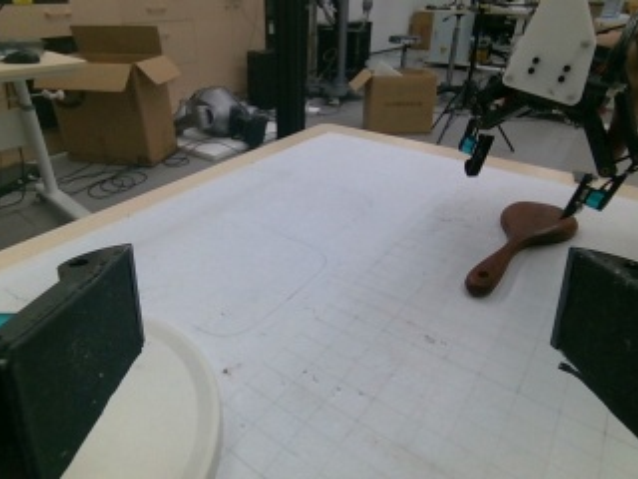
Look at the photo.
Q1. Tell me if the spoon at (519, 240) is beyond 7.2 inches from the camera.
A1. Yes.

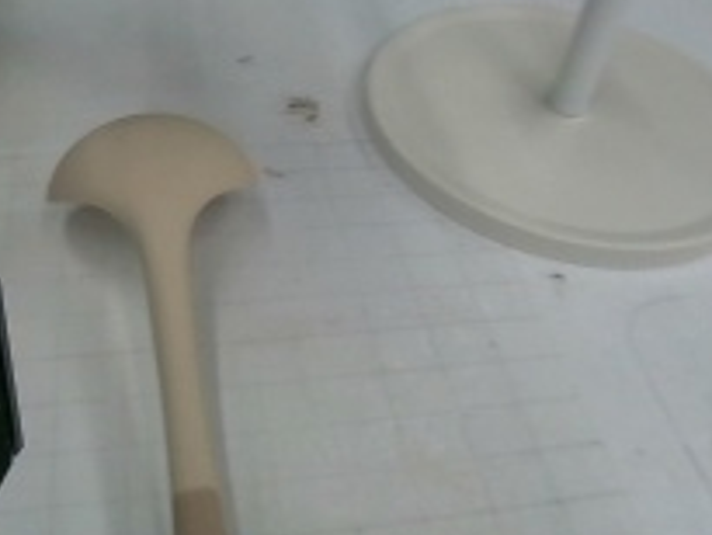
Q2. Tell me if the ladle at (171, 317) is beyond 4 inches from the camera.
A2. Yes.

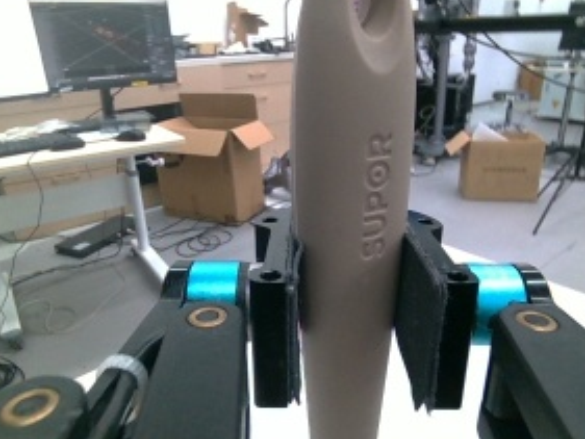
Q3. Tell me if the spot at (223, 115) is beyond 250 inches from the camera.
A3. No.

